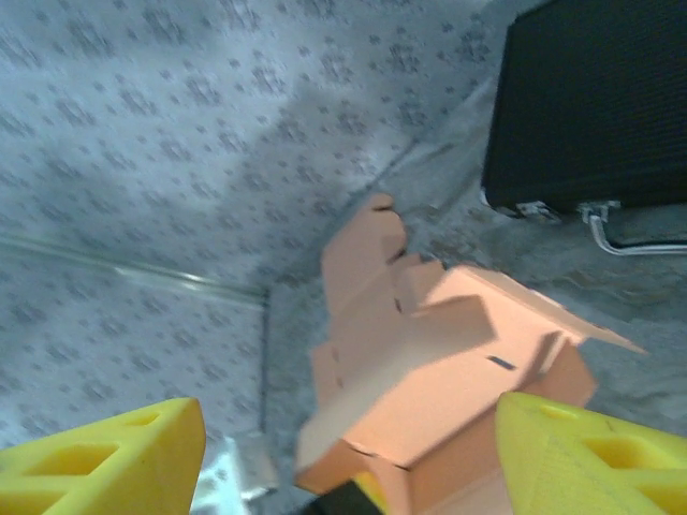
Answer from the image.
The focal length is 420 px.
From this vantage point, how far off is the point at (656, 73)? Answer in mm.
292mm

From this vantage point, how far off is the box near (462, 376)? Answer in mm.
277mm

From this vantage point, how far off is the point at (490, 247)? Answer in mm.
459mm

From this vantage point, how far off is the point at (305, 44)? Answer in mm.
499mm

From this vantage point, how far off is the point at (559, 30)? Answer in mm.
372mm

